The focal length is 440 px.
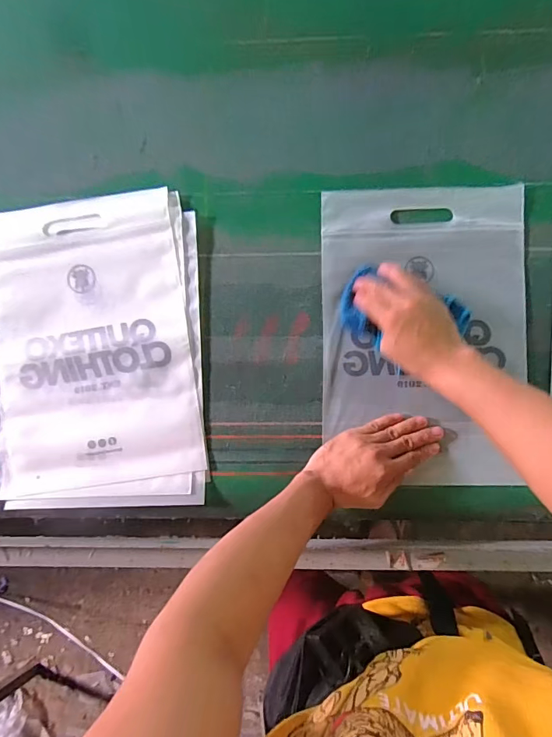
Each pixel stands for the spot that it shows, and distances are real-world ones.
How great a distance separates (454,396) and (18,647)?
1.586 meters

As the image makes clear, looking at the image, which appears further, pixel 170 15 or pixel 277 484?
pixel 170 15

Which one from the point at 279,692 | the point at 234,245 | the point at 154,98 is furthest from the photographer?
the point at 154,98

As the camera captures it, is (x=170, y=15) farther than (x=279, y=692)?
Yes

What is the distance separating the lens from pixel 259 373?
0.570m

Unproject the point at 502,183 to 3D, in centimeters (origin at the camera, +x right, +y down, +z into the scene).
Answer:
(28.5, -22.4, 56.8)

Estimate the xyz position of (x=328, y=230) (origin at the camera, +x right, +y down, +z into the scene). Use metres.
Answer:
(0.070, -0.167, 0.585)

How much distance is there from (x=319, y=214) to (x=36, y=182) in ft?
1.234

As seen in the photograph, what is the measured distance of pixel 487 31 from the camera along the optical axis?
2.008ft

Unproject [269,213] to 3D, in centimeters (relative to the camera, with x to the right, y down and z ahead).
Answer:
(-0.4, -19.1, 60.6)

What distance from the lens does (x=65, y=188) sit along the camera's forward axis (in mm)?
652

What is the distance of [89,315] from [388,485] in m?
0.436

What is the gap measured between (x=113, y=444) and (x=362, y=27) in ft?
2.080

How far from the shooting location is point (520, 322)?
52.7 cm

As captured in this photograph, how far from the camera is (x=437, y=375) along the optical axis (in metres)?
0.469

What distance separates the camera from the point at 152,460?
1.829ft

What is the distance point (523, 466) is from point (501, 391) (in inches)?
2.95

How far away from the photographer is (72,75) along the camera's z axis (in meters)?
0.676

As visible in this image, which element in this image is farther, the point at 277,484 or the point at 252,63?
the point at 252,63

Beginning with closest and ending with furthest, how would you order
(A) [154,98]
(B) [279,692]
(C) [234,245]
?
(B) [279,692], (C) [234,245], (A) [154,98]

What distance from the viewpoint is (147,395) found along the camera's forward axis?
1.898ft

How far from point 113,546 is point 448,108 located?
70.3 centimetres

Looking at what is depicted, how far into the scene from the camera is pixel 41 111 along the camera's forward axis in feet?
2.207
